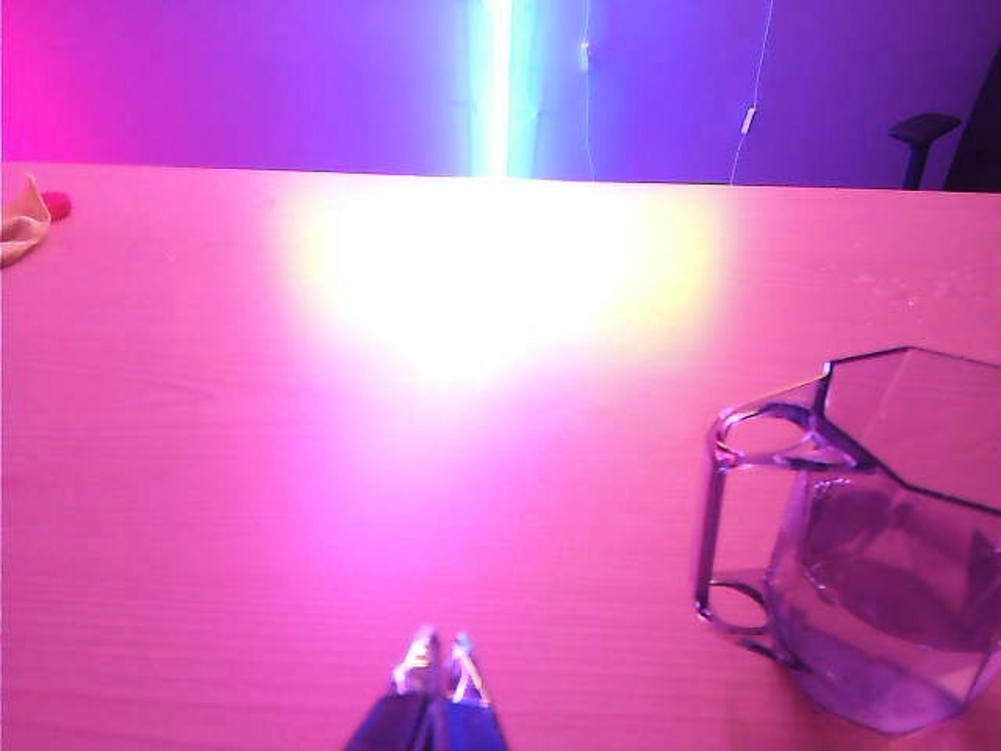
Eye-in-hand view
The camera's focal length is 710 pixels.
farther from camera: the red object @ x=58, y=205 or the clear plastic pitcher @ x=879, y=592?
red object

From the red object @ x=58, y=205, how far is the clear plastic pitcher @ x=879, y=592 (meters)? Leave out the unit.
0.624

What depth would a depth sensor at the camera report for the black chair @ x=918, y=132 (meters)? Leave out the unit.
1.454

